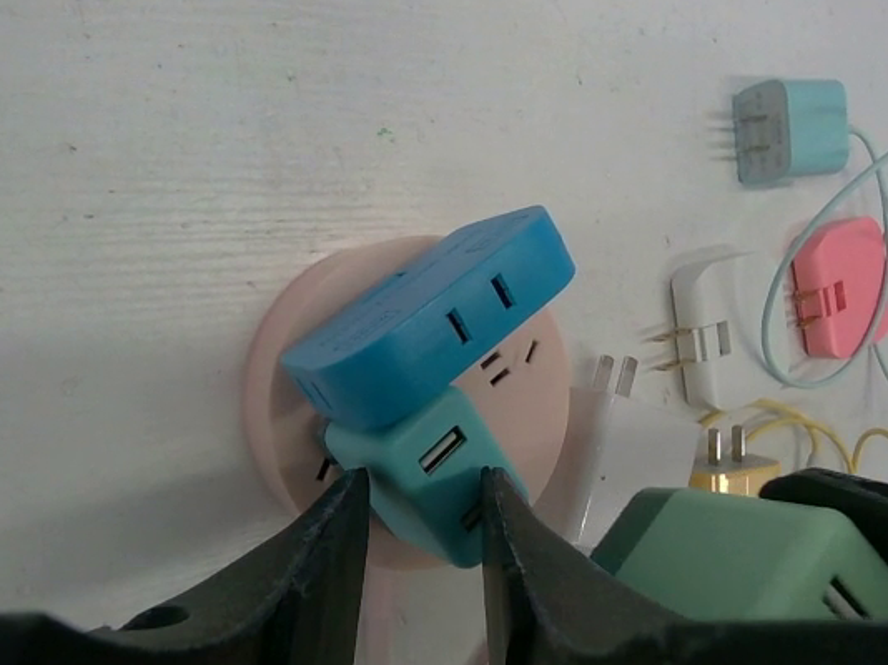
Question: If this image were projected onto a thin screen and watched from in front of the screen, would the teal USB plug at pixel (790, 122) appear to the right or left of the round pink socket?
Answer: right

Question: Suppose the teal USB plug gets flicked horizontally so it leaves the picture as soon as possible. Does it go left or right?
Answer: right

